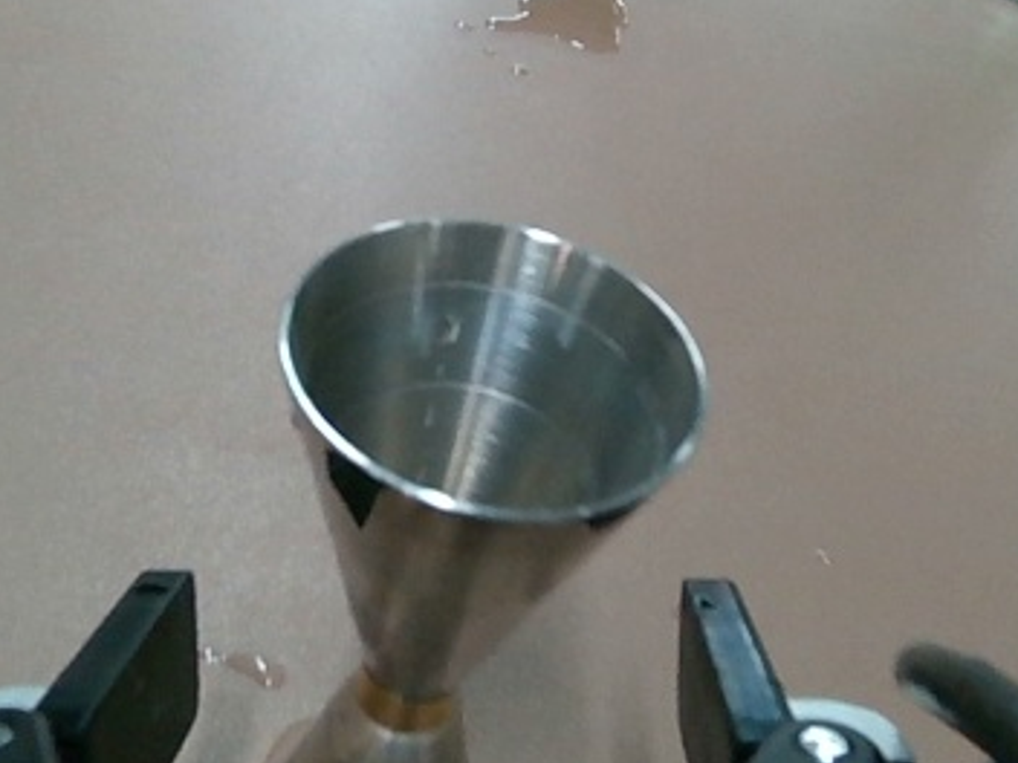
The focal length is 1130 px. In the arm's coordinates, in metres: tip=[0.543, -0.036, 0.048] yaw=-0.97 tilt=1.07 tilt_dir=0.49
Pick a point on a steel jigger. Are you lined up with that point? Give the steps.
Steel jigger: pixel (493, 397)
Spot straight below the gripper: (436, 658)
Error right in the picture ≈ 0.001 m
Error up in the picture ≈ 0.007 m
Picture right, in the arm's axes = (cos(yaw), sin(yaw)) = (cos(-0.97), sin(-0.97)) = (0.565, -0.825)
Picture up, in the arm's axes = (-sin(yaw), cos(yaw)) = (0.825, 0.565)
Move = error right × picture right + error up × picture up = 0.001 × (0.565, -0.825) + 0.007 × (0.825, 0.565) = (0.006, 0.003) m
New position = tip + move = (0.543, -0.036) + (0.006, 0.003) = (0.549, -0.033) m
Distance to move = √(0.006² + 0.003²) = 0.007 m
Lined up (within 0.02 m)? 0.007 < 0.02, so yes
